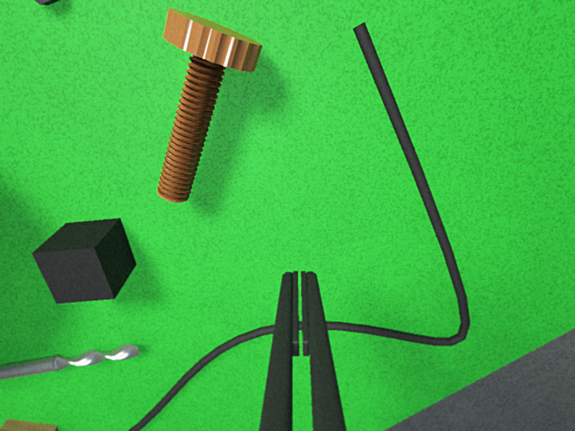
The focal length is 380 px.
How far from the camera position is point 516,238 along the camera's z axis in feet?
0.712

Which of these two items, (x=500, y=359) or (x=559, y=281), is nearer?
(x=559, y=281)

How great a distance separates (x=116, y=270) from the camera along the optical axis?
203mm

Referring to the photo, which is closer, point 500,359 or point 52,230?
point 52,230

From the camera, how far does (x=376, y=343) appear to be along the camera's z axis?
255 millimetres

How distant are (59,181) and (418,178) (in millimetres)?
191

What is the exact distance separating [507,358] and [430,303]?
7.8 cm

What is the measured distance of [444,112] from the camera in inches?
7.28

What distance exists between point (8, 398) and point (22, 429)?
0.094 feet

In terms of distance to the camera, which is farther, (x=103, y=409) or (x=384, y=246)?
(x=103, y=409)

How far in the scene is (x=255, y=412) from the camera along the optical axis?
289 mm

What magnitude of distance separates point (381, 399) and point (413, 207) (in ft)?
0.521

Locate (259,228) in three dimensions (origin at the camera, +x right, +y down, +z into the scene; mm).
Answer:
(-16, 7, 215)

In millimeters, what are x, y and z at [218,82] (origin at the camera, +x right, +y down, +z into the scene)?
(-29, -56, 159)

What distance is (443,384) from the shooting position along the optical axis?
10.77 inches

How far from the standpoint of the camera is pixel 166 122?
188mm

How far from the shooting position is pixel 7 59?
0.175m
